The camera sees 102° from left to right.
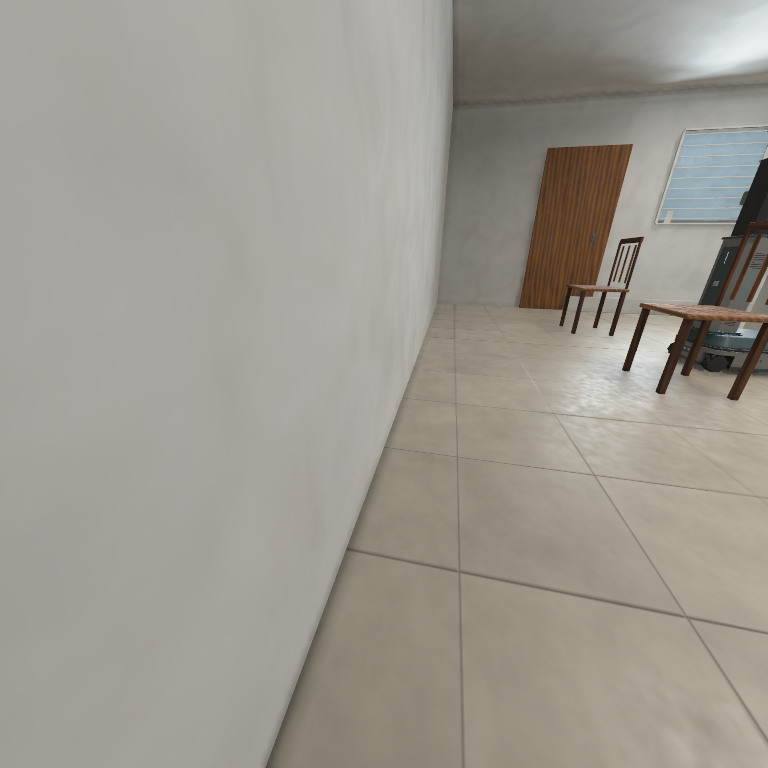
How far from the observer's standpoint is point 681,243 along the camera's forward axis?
4.405m

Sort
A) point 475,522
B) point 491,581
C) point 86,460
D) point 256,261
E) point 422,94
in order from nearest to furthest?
point 86,460 < point 256,261 < point 491,581 < point 475,522 < point 422,94

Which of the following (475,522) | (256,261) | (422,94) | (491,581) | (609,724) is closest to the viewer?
(256,261)

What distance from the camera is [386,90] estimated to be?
799mm

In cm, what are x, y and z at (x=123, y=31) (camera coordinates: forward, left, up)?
(18.9, 16.0, 21.7)

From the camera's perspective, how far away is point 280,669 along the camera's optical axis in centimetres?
49.6

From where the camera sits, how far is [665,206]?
423.9 centimetres

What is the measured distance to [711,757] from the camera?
493mm

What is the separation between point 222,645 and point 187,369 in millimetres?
315

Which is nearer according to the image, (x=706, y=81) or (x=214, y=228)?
(x=214, y=228)

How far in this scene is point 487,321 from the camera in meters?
3.927

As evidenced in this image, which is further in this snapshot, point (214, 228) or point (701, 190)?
point (701, 190)

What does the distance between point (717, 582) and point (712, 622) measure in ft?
0.454

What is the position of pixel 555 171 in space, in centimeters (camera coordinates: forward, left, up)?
(432.3, -241.9, 299.7)

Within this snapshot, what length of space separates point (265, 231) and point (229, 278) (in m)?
0.088

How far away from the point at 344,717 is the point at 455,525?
0.500 metres

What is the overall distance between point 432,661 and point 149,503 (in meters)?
0.647

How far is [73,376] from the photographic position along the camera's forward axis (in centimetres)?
18.0

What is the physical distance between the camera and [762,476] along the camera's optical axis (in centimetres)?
114.7

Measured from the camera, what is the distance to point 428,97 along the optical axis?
164.3 centimetres

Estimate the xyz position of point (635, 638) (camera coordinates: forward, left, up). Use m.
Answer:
(0.647, -0.531, -0.537)

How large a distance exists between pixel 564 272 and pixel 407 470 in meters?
4.958

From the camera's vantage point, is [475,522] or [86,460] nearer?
[86,460]
